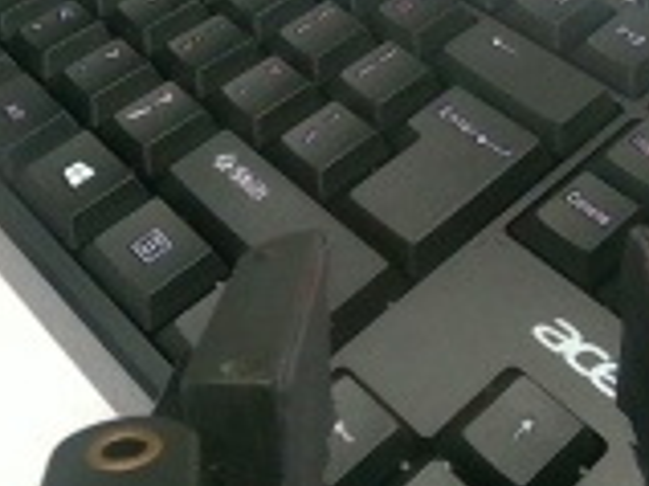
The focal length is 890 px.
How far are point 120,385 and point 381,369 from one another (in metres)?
0.048

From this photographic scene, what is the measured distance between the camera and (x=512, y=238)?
152 millimetres

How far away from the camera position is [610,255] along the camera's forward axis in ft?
0.477

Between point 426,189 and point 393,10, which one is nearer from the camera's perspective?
point 426,189

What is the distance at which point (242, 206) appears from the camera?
6.24 inches

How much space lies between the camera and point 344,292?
0.477ft

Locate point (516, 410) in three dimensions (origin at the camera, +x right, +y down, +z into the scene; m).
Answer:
(0.029, 0.025, 0.129)

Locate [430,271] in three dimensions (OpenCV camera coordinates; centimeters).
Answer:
(1.8, 0.5, 15.0)

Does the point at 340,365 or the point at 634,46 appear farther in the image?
the point at 634,46

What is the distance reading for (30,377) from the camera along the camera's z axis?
0.165m

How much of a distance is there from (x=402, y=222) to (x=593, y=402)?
1.72 inches

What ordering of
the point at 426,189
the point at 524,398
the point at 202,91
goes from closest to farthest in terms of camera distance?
the point at 524,398, the point at 426,189, the point at 202,91

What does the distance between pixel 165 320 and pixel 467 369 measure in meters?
0.050

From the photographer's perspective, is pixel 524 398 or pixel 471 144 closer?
pixel 524 398

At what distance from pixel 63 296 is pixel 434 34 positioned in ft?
0.289

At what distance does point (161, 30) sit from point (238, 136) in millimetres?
33

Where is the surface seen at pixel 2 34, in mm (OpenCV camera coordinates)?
(-69, -45, 199)

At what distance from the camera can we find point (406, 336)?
0.467 feet

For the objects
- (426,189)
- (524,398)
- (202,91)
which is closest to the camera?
(524,398)

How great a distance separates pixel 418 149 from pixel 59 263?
67 millimetres

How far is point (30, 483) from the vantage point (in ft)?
0.496

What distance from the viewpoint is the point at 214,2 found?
19.7 cm

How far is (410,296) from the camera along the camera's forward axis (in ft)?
0.481
